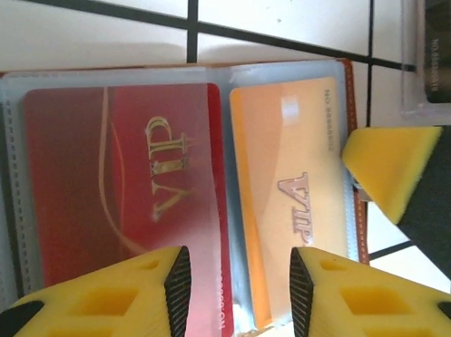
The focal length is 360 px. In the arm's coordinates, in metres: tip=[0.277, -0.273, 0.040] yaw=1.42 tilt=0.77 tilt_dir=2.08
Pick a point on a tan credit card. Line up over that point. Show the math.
Tan credit card: pixel (292, 203)
Going straight down, the gripper lands at: (199, 242)
Offset right in the picture ≈ 0.039 m
Offset up in the picture ≈ 0.008 m
Picture right, in the arm's axes = (cos(yaw), sin(yaw)) = (cos(1.42), sin(1.42)) = (0.150, 0.989)
Picture up, in the arm's axes = (-sin(yaw), cos(yaw)) = (-0.989, 0.150)
Move = offset right · picture right + offset up · picture up = 0.039 · (0.150, 0.989) + 0.008 · (-0.989, 0.150) = (-0.002, 0.040) m
New position = tip + move = (0.277, -0.273) + (-0.002, 0.040) = (0.275, -0.233) m
Length of the move = √((-0.002)² + 0.040²) = 0.040 m
Already lined up (within 0.02 m)? 0.040 ≥ 0.02, so no
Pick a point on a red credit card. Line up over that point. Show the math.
Red credit card: pixel (120, 203)
Going straight down, the gripper lands at: (199, 242)
Offset right in the picture ≈ -0.024 m
Offset up in the picture ≈ 0.016 m
Picture right, in the arm's axes = (cos(yaw), sin(yaw)) = (cos(1.42), sin(1.42)) = (0.150, 0.989)
Picture up, in the arm's axes = (-sin(yaw), cos(yaw)) = (-0.989, 0.150)
Move = offset right · picture right + offset up · picture up = -0.024 · (0.150, 0.989) + 0.016 · (-0.989, 0.150) = (-0.019, -0.021) m
New position = tip + move = (0.277, -0.273) + (-0.019, -0.021) = (0.258, -0.294) m
Length of the move = √((-0.019)² + (-0.021)²) = 0.028 m
Already lined up (within 0.02 m)? 0.028 ≥ 0.02, so no
